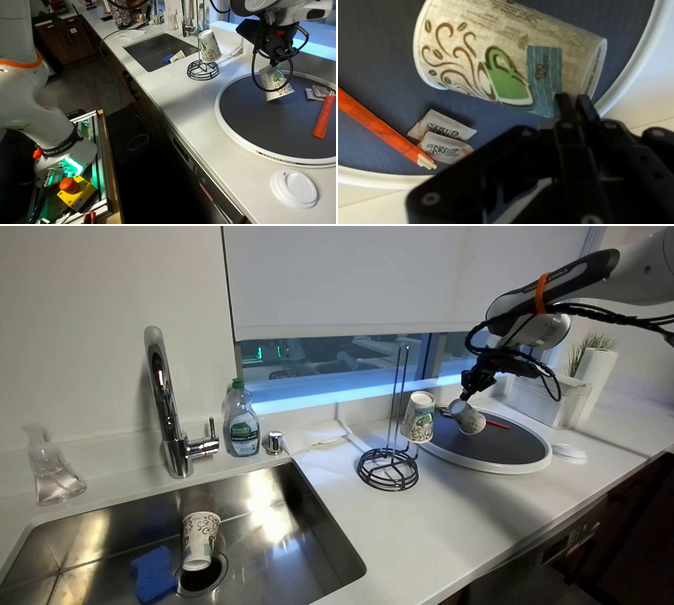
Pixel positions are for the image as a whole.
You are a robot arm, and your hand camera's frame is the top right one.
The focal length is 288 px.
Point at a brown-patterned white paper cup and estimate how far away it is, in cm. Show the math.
Location: (504, 39)
Edge pixels: (493, 102), (520, 4)
Apparent size = sqrt((520 - 493)**2 + (102 - 4)**2) = 102 px
Actual size ~ 6.3 cm
Depth = focal length * actual size / apparent size = 288 * 6.3 / 102 = 17.8 cm
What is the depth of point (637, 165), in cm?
9.3
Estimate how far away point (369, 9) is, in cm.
23.4
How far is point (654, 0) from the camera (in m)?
0.282
